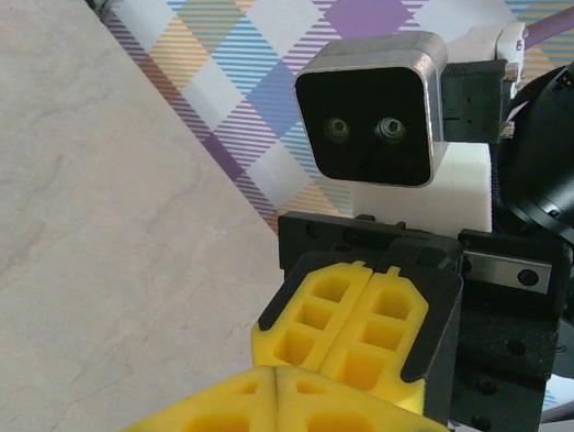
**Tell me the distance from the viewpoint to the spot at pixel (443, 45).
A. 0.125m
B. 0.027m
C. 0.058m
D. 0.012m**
A

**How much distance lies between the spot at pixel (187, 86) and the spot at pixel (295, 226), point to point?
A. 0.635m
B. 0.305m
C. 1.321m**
A

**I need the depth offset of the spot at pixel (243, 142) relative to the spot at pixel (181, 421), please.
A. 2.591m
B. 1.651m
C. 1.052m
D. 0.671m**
D

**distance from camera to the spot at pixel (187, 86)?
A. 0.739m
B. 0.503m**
A

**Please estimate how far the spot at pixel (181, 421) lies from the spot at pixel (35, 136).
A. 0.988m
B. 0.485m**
B

